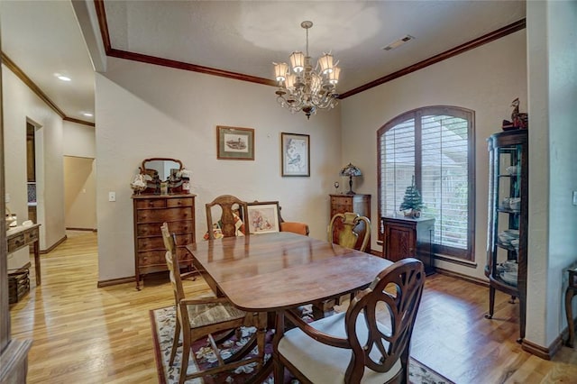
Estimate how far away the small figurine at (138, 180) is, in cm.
365.8
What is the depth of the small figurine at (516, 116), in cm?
264.6
